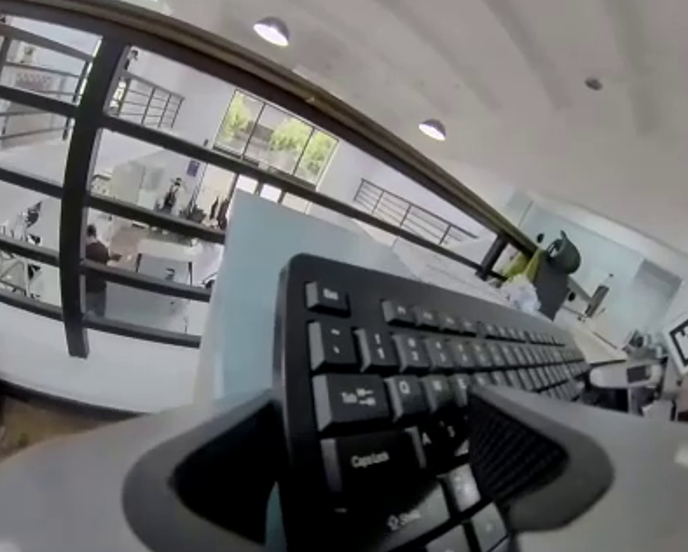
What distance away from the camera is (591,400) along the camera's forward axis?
229 mm

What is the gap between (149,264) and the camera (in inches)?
177.32

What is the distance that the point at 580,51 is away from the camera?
1699mm

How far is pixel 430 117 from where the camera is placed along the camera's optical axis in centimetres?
500.5

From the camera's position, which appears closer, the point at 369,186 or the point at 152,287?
the point at 152,287

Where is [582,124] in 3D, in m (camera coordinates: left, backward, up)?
(-3.569, -2.694, 2.294)

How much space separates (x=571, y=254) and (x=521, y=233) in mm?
335

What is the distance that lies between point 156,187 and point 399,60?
222.06 inches

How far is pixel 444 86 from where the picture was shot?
385.8 centimetres

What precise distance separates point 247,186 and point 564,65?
6.86 m

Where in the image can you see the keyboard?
(386, 414)

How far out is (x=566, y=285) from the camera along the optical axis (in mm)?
1105

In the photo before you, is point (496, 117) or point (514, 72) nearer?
point (514, 72)

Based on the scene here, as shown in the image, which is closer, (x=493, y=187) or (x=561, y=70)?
(x=561, y=70)

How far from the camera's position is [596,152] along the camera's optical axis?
252.4 cm

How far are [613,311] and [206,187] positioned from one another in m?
8.75

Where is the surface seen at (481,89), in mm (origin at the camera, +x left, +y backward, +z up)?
(-2229, -3448, 3120)

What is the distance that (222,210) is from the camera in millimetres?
6165
